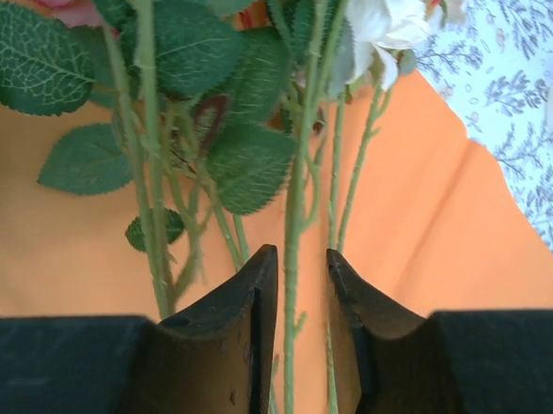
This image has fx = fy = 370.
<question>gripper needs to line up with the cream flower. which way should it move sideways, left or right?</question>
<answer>Right.</answer>
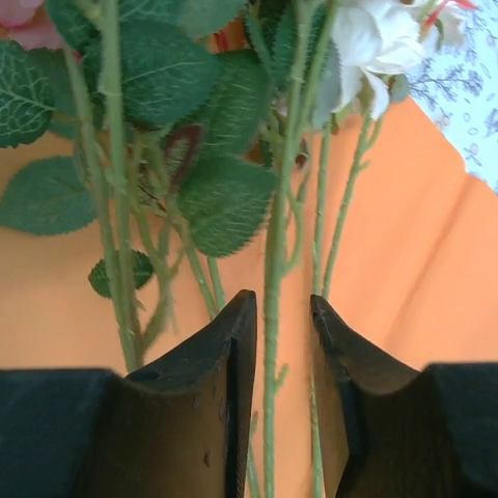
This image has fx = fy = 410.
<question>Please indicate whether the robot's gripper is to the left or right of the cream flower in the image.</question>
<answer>Left.</answer>
